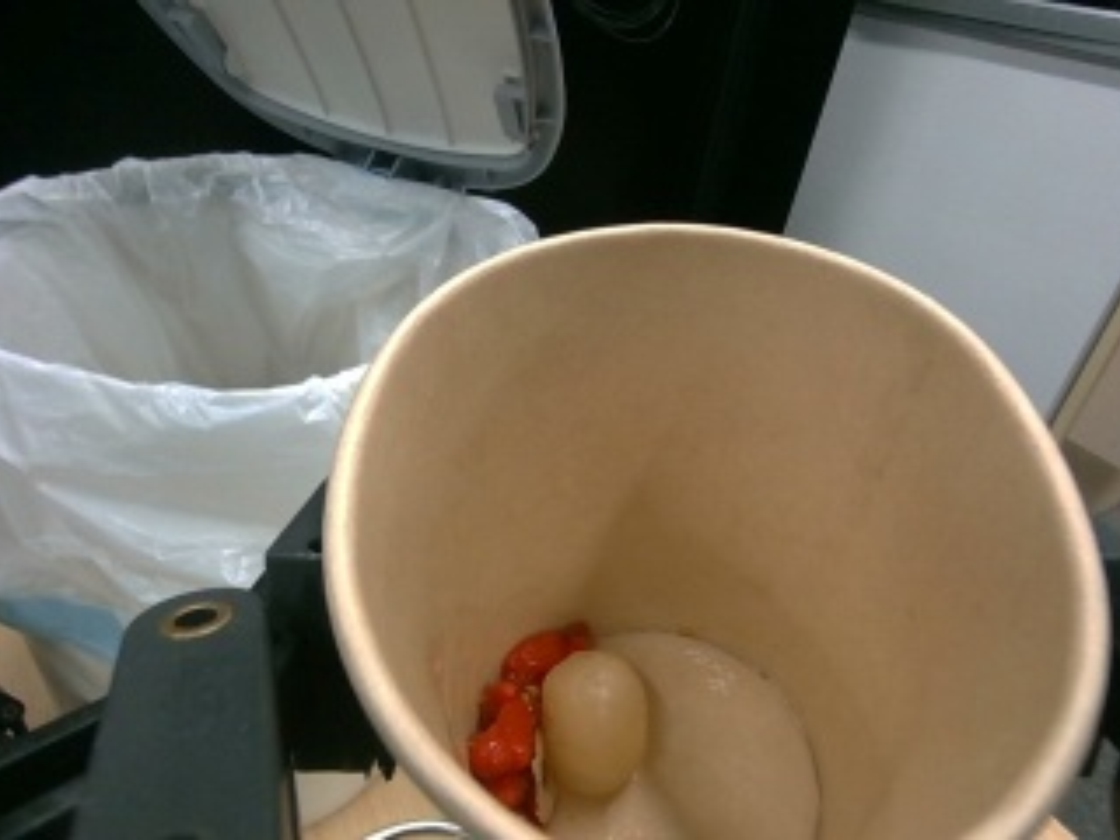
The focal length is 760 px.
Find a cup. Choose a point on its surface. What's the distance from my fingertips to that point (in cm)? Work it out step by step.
Where the fingertips would meet: at (656, 464), depth ≈ 11.2 cm
Cup: at (694, 526), depth ≈ 14.2 cm
Ahead = object depth − fingertip depth = 14.2 − 11.2 = 3.0 cm
Right of the fingertips ≈ 1.0 cm
Down from the fingertips ≈ 1.3 cm
Total distance = √(ahead² + right² + down²) = √(3.0² + 1.0² + 1.3²) = 3.4 cm
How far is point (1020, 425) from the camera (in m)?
0.08
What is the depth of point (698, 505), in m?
0.14
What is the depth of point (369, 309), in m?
0.37
